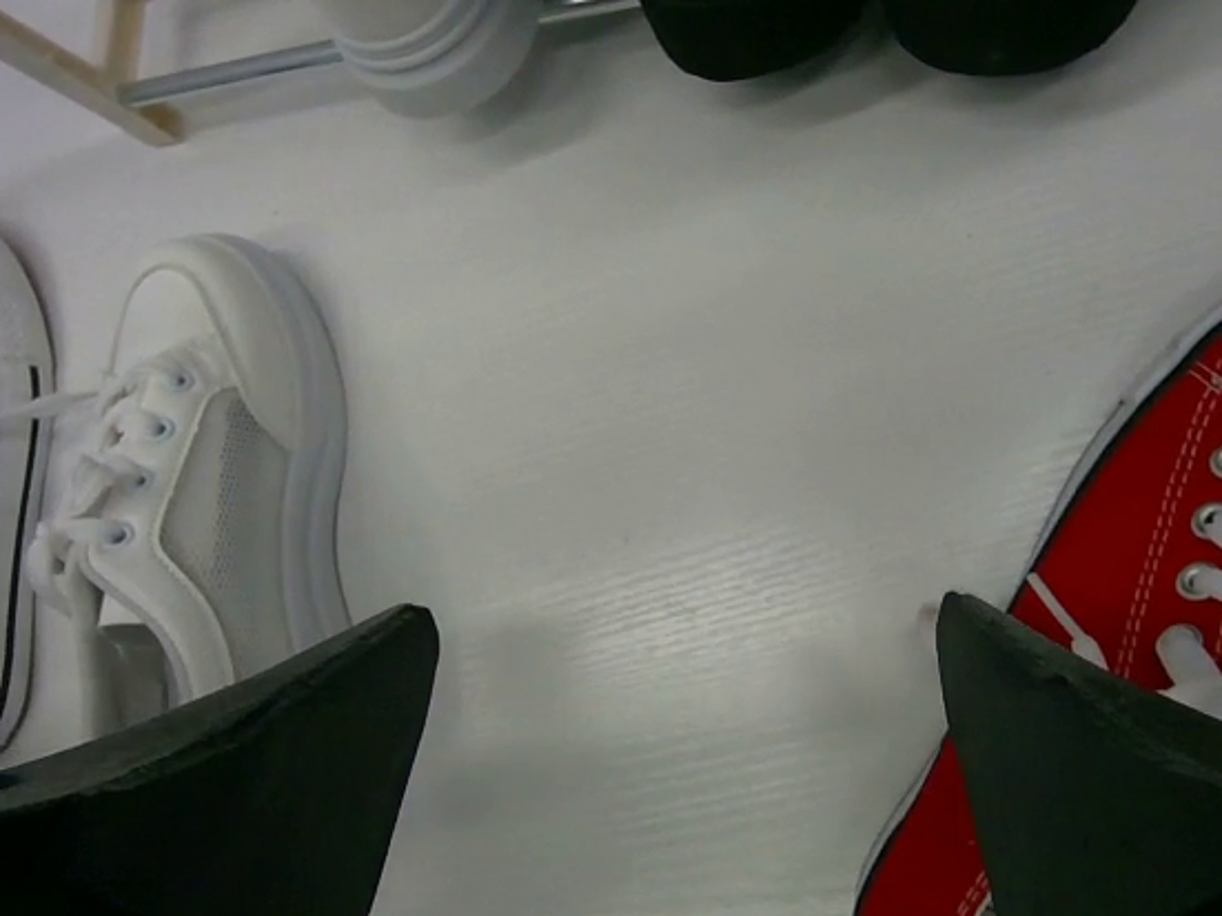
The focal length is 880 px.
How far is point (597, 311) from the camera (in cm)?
31.3
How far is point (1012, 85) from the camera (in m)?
0.277
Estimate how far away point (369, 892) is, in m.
0.119
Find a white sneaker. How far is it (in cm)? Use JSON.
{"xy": [27, 362], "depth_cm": 38.5}
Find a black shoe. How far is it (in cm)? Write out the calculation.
Position in the image: (979, 23)
Endpoints: (890, 22), (1121, 22)
Span in the image = 1121 − 890 = 231 px
Physical span ≈ 6.1 cm
Depth = focal length × physical span ÷ span in the image = 880 × 6.1 ÷ 231 = 23.2 cm
